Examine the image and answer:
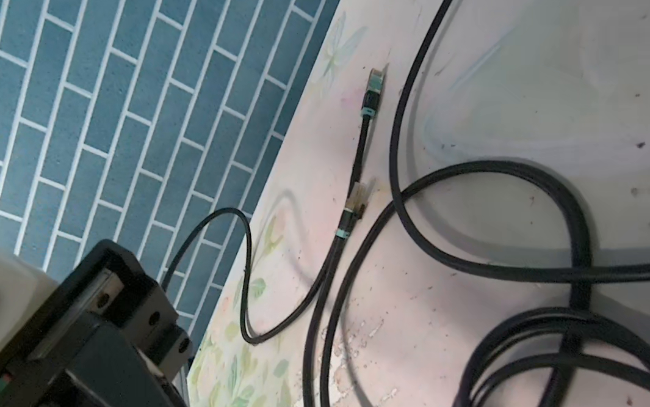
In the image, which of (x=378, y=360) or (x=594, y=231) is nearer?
(x=594, y=231)

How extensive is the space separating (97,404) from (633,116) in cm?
23.5

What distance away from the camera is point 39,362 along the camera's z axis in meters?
0.102

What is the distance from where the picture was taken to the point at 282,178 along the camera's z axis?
0.544m

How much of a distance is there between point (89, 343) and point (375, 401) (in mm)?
198

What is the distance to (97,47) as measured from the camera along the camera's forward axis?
1.753 feet

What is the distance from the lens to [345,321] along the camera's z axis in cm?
31.6

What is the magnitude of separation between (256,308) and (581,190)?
0.346 metres

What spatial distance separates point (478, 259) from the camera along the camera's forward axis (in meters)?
0.239

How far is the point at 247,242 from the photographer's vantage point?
548mm

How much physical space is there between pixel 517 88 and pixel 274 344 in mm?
279

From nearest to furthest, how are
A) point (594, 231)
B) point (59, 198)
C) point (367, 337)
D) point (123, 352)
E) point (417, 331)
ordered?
point (123, 352) → point (594, 231) → point (417, 331) → point (367, 337) → point (59, 198)

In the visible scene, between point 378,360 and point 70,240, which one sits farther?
point 70,240

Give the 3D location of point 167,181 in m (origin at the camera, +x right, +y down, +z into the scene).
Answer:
(-0.238, -0.030, 0.602)

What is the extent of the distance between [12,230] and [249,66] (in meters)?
0.407

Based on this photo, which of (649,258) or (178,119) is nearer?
(649,258)

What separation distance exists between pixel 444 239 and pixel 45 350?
0.223 m

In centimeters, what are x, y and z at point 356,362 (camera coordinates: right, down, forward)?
(2.2, 10.6, 28.7)

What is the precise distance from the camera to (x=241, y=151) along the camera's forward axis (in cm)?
64.0

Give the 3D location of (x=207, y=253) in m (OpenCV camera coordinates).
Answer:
(-0.193, 0.078, 0.648)

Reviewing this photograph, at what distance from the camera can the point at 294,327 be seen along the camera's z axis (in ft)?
1.238

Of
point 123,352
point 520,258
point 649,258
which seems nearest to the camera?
point 123,352

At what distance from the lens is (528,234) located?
0.726 feet
